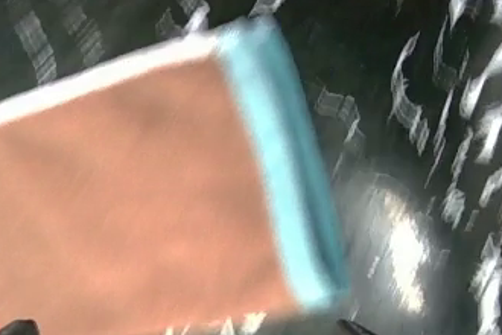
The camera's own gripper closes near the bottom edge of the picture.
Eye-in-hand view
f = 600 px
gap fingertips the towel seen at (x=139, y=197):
0.14 m
